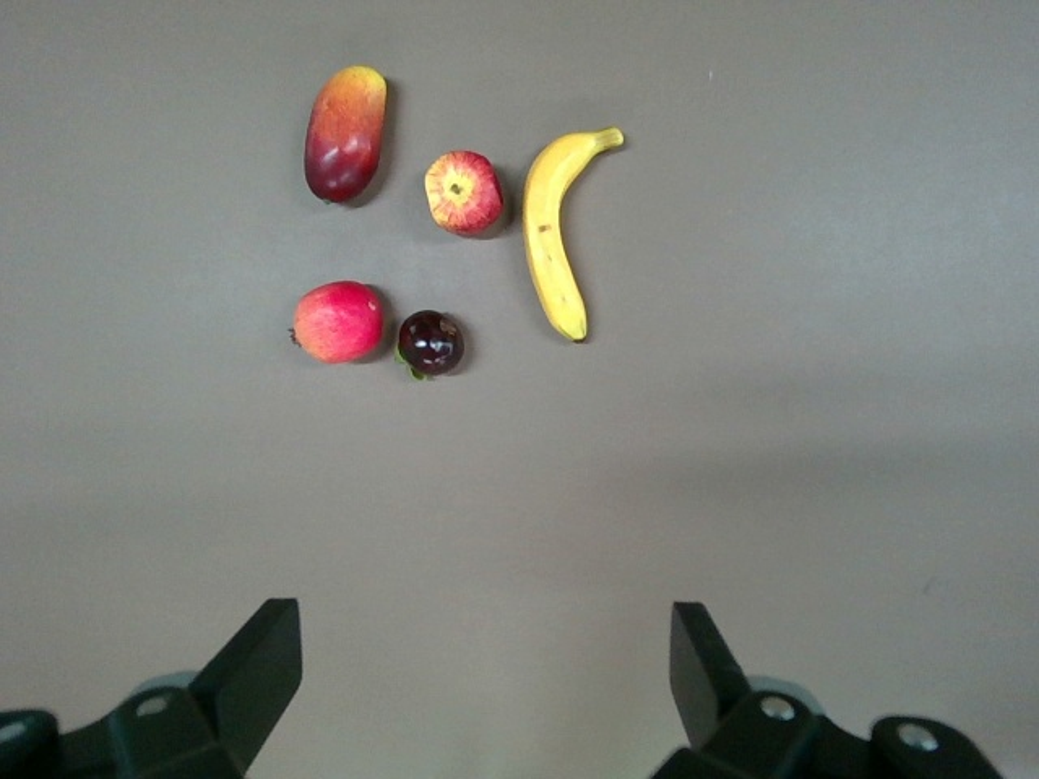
### A caption banner slides in from one edge of the photo. From which edge, top or bottom, must it come to cover the dark purple round fruit at (x=431, y=344) before the banana?
Bottom.

### If the photo is trimmed a little at a time from the top, which of the dark purple round fruit at (x=431, y=344) or the banana gets cut off first?
The banana.

